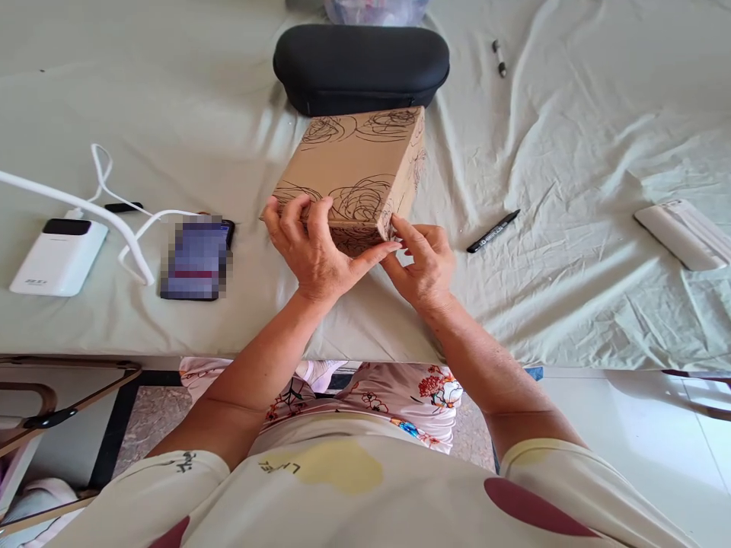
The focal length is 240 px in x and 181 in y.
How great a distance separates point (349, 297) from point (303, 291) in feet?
0.278

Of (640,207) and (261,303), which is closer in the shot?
(261,303)

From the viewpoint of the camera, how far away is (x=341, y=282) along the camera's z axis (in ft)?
0.876

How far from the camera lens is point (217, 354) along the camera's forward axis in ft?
1.019

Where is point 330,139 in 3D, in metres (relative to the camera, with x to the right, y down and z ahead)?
(-0.043, -0.213, 0.287)

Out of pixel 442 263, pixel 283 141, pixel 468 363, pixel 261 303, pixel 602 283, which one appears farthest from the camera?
pixel 283 141

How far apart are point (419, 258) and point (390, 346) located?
0.174m

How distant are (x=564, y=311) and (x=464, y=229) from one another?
0.212 metres

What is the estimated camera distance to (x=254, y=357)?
0.878ft

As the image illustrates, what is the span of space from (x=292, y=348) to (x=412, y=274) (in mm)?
182

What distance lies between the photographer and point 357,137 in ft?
0.911

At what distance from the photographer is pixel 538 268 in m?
0.391

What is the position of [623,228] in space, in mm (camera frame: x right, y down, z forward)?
(418, -98, 431)

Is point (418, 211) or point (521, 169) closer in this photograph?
point (418, 211)

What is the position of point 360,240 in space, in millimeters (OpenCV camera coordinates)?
(-7, -51, 277)

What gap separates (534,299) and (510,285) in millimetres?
43

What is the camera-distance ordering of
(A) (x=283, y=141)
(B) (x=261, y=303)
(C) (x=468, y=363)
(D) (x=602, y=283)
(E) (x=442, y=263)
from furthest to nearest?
1. (A) (x=283, y=141)
2. (D) (x=602, y=283)
3. (B) (x=261, y=303)
4. (C) (x=468, y=363)
5. (E) (x=442, y=263)

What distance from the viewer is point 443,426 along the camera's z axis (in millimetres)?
386

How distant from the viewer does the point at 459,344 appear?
0.970 feet

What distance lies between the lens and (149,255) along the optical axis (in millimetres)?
321

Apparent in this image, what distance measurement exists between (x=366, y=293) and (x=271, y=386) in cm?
19.3

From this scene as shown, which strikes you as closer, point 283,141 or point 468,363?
point 468,363

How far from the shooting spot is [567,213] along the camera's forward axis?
0.428 m
